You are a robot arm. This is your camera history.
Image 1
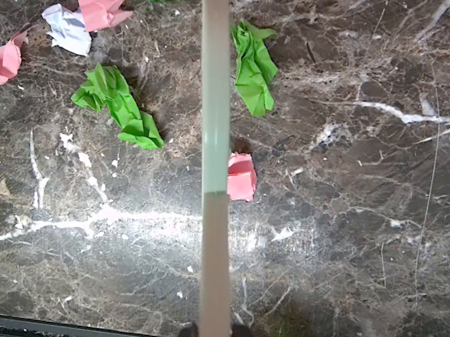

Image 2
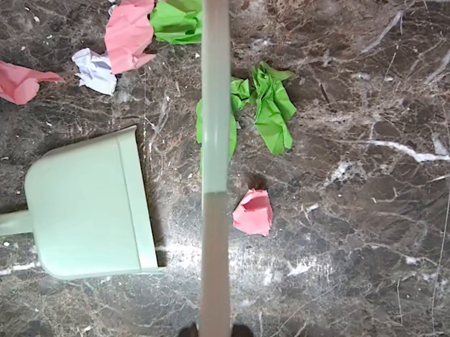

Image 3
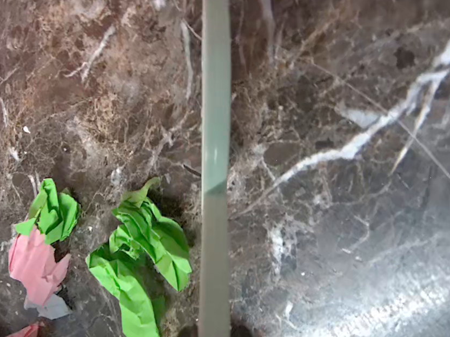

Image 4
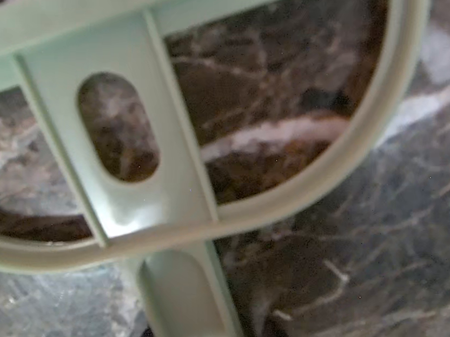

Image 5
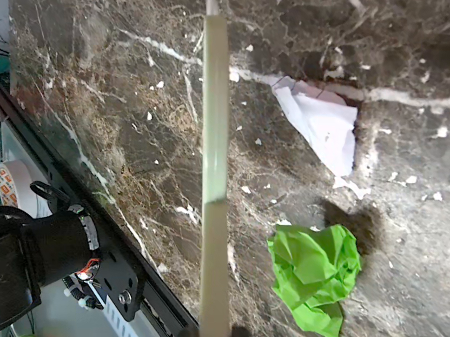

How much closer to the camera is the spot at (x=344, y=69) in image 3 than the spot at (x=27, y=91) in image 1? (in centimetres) 14.6
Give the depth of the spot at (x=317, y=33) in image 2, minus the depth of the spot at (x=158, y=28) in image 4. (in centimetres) 24.4
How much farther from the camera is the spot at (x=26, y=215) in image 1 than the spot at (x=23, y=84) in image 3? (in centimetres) 5.8
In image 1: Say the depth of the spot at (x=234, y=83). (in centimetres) 30.5
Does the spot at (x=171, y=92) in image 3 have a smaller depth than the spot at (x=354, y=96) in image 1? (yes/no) yes
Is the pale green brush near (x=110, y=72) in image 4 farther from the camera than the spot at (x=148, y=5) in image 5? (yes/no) no
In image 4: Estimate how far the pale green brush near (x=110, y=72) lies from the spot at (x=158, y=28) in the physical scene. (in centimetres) 1.3
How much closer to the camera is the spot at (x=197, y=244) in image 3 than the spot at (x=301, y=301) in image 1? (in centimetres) 10.3
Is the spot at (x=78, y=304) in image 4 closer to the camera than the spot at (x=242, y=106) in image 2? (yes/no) yes
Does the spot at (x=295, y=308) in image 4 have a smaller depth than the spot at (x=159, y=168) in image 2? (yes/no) yes
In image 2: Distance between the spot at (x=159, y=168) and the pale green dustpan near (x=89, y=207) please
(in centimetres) 7.8
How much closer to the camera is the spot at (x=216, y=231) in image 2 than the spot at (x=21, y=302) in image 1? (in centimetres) 26.2
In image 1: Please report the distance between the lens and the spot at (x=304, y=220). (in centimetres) 32.7
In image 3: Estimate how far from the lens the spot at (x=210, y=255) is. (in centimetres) 9.3
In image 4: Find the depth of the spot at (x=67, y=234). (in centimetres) 8.3
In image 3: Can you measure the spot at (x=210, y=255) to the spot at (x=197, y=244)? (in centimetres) 15.1
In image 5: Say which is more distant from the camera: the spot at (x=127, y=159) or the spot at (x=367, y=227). spot at (x=127, y=159)
